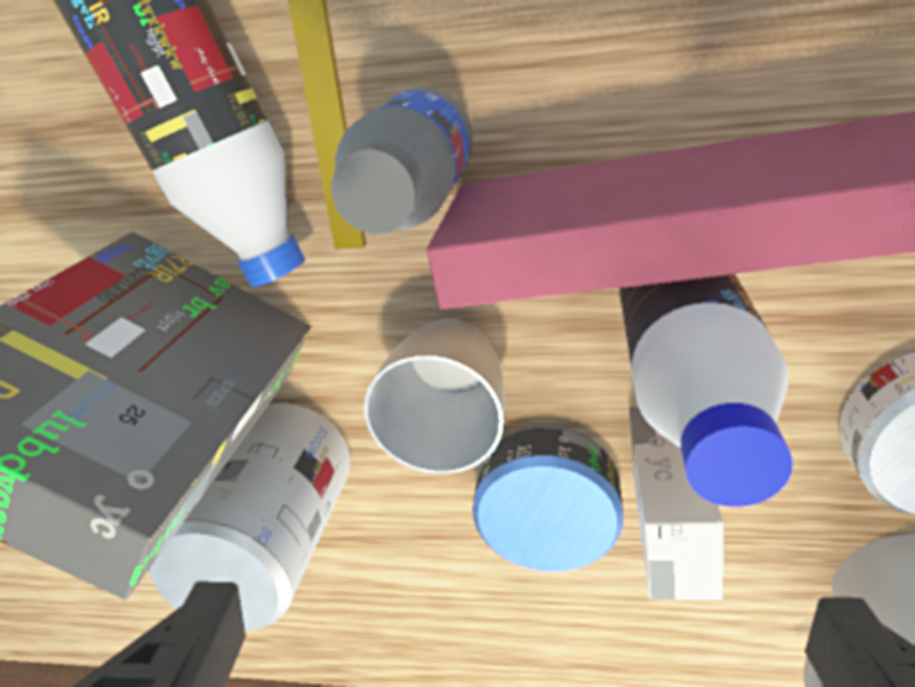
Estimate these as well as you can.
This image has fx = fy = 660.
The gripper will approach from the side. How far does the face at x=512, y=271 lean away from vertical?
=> 90 degrees
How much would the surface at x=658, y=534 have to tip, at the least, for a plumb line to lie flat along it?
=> 88 degrees
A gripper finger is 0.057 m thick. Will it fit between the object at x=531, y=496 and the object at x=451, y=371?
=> No
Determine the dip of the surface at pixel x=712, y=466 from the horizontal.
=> 0 degrees
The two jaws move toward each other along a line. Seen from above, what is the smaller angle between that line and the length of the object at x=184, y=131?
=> 68 degrees
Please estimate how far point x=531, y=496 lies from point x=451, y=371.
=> 0.082 m
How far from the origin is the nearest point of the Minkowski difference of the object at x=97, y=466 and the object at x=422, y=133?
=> 0.101 m
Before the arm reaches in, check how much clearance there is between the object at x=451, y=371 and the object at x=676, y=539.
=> 0.069 m
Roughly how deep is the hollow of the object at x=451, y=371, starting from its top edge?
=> 0.059 m
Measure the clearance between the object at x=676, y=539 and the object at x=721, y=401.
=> 0.050 m
